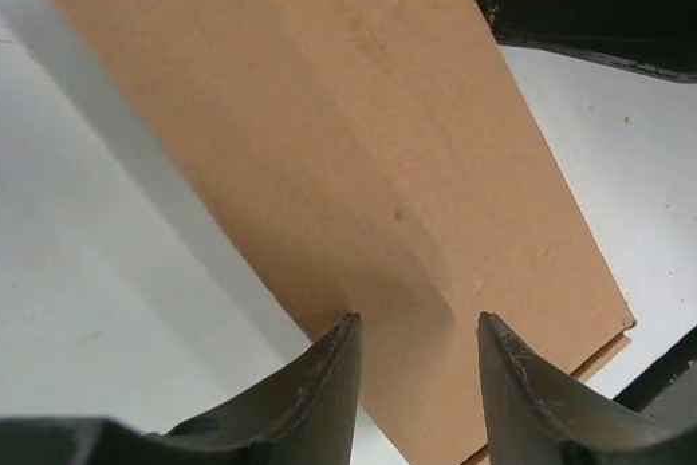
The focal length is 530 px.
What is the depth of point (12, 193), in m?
0.153
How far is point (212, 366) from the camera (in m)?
0.185
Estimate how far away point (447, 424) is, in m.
0.162
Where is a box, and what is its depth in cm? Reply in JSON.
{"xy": [317, 71], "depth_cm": 12.2}
